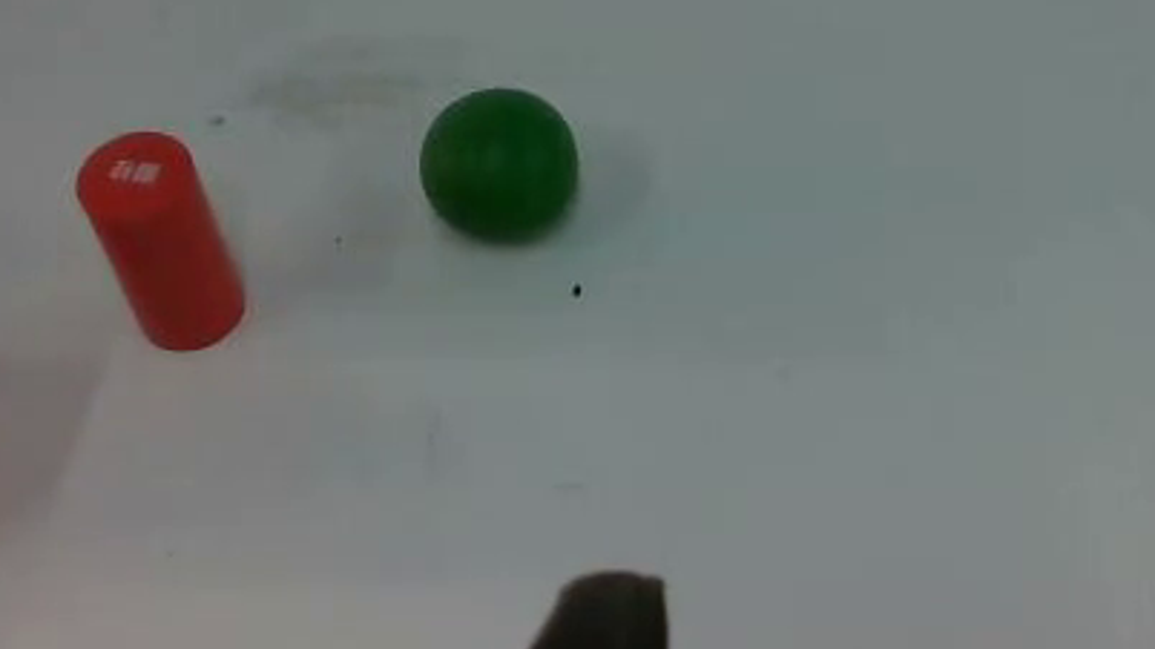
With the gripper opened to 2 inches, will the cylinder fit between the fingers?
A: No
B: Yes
B
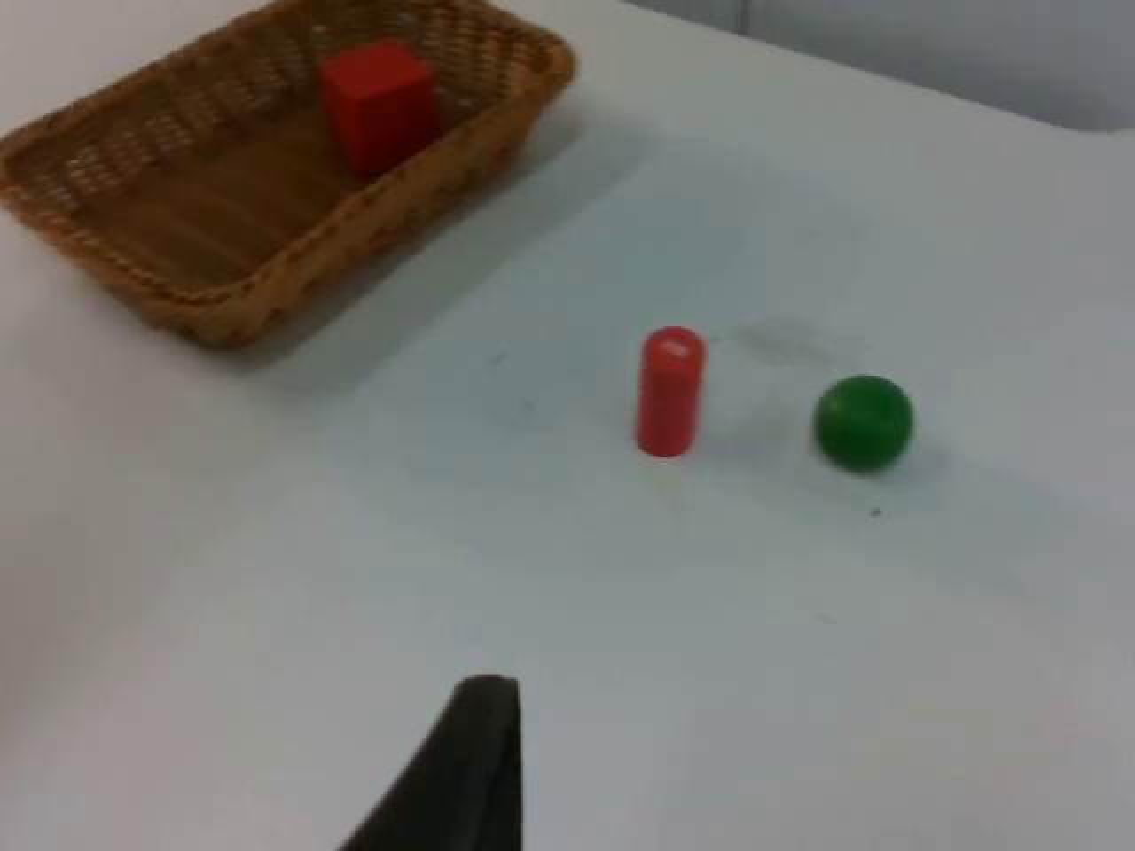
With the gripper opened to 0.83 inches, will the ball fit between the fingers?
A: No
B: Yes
A
